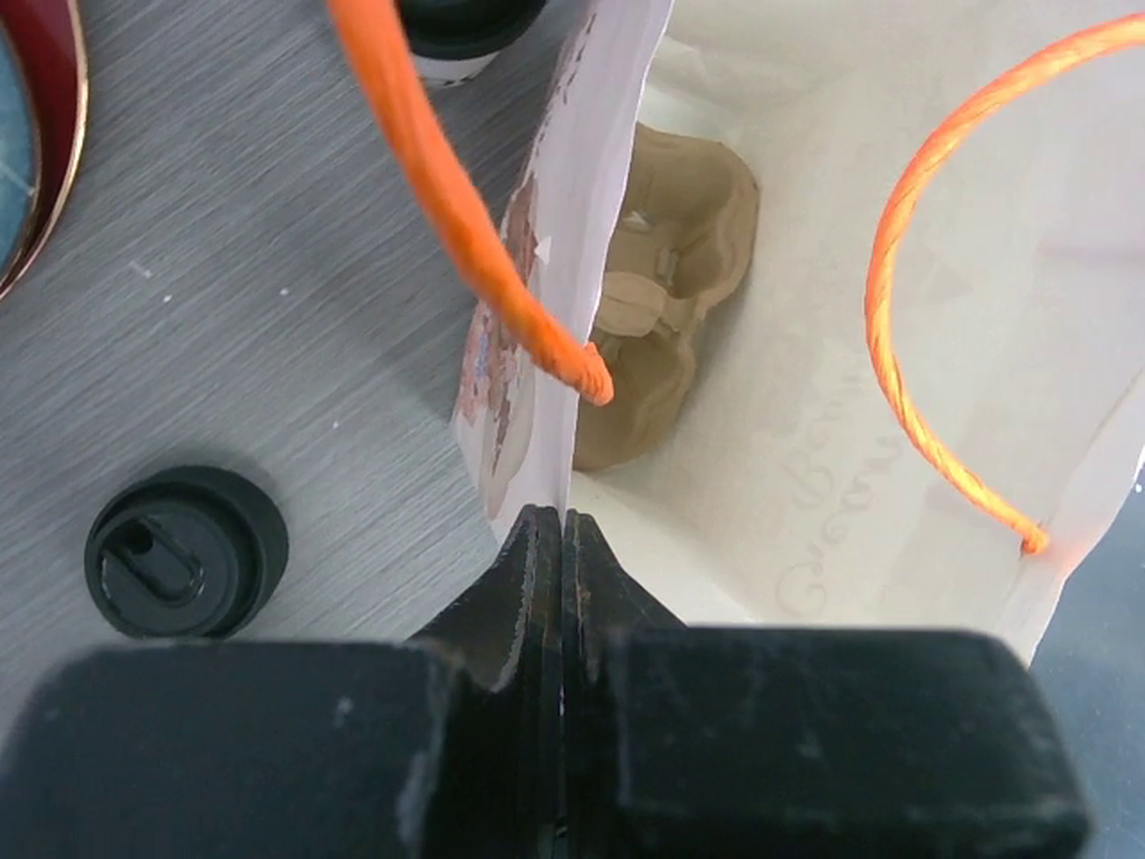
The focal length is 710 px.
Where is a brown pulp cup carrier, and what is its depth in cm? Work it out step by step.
Pixel: (682, 246)
Endpoints: (634, 456), (705, 140)
Size in pixels = √((705 − 634)² + (456 − 140)²) = 324 px
True size ≈ 15.7 cm
Depth = focal length × true size ÷ size in pixels = 710 × 15.7 ÷ 324 = 34.4 cm
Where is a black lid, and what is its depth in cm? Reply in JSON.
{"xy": [185, 555], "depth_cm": 33.3}
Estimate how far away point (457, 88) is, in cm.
35.4
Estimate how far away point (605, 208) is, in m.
0.127
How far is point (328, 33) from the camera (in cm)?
33.7
